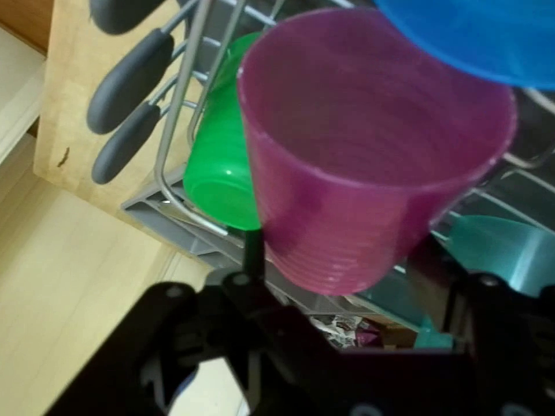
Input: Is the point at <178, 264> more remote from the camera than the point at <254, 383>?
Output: Yep.
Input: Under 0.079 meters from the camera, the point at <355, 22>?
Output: Nope.
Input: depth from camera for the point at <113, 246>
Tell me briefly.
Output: Somewhere near 2.72 meters.
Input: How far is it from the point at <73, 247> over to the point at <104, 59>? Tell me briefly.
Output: Looks like 2.53 meters.
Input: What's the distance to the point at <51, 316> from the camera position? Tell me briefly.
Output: It's 2.40 meters away.
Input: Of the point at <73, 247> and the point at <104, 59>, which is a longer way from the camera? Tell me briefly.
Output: The farther one is the point at <73, 247>.
